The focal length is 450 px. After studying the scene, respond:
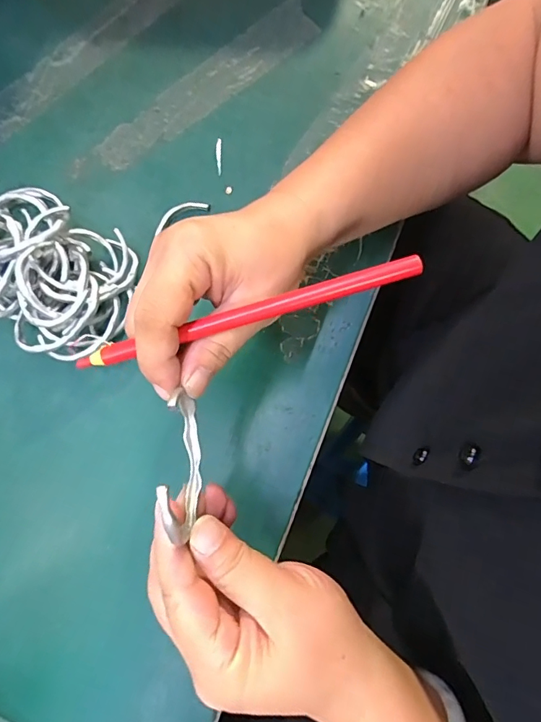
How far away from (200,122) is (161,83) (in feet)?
0.165

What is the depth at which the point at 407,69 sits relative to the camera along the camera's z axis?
0.853ft

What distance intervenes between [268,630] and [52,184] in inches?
13.47

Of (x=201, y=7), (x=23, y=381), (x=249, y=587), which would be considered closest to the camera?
(x=249, y=587)

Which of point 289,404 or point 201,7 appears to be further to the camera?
point 201,7

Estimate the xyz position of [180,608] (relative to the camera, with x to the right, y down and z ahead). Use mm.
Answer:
(-38, 102, 189)

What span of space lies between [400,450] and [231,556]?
0.126 metres

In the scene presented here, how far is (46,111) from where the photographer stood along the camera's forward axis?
357 millimetres

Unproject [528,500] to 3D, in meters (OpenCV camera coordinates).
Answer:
(0.101, 0.054, 0.179)

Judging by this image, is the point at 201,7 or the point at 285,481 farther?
the point at 201,7

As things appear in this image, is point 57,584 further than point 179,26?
No

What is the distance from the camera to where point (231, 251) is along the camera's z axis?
0.200m

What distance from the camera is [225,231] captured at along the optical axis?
0.201m

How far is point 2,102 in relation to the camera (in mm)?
365

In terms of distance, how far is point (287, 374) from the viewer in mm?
307

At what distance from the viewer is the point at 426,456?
0.254 metres

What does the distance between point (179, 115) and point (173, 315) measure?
9.23 inches

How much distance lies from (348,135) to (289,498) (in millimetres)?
221

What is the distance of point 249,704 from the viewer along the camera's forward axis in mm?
188

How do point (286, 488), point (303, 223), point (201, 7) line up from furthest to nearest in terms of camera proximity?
point (201, 7) > point (286, 488) > point (303, 223)

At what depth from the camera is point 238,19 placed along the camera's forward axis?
0.355 m

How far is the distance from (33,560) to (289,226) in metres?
0.275

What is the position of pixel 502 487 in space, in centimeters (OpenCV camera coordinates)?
(9.8, 5.3, 19.2)
